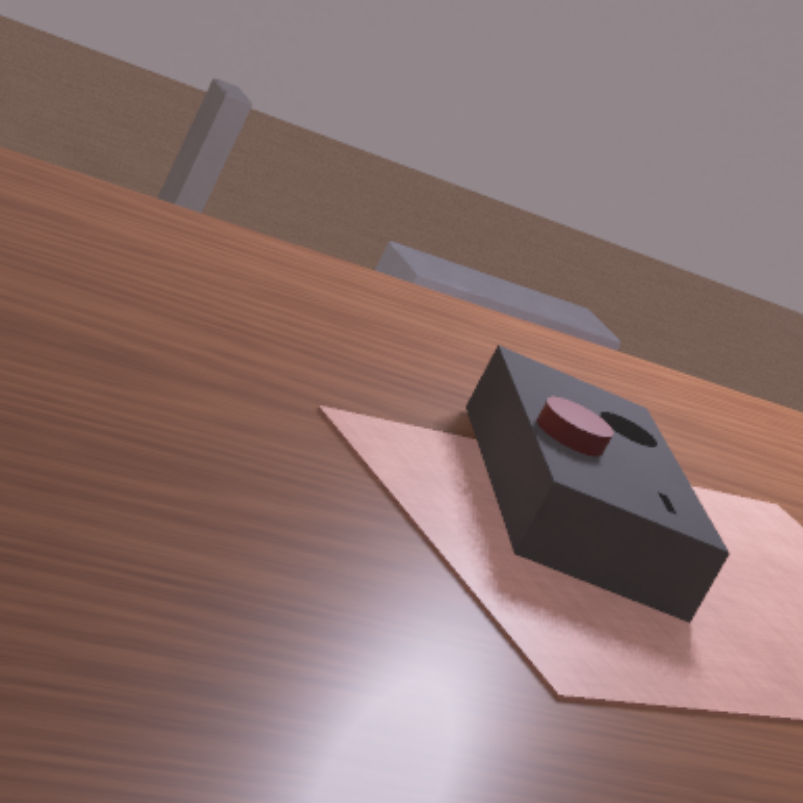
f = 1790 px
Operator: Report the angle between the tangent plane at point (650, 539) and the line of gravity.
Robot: ~0 deg
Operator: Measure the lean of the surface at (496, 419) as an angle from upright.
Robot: ~0 deg
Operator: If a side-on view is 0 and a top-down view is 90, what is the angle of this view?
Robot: ~18 deg
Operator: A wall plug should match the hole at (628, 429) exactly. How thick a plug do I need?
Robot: ~4 cm
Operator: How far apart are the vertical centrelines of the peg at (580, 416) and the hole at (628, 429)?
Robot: ~8 cm
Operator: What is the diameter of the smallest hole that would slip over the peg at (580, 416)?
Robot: ~4 cm
